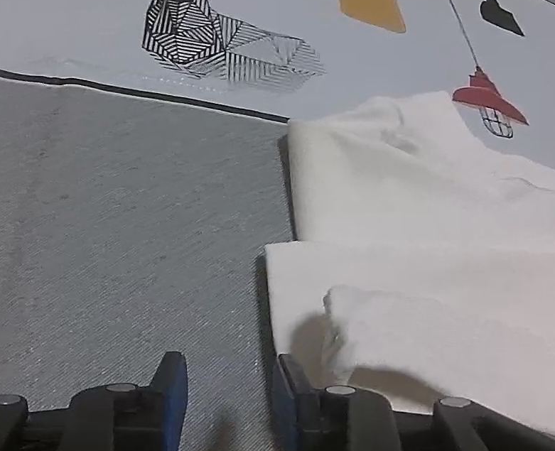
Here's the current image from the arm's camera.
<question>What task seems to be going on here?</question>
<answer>The robot seems to be folding or handling a piece of cloth.</answer>
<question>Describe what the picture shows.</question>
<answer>A dark gripper is at the bottom edge of the view, near a folded white cloth lying on a grey fabric surface beside a white area printed with lamp designs.</answer>
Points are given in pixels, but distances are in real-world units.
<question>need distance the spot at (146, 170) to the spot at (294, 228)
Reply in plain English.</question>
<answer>roughly 0.085 metres</answer>
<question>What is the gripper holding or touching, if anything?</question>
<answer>It may be touching the white cloth.</answer>
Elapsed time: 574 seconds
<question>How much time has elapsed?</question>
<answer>574 seconds</answer>
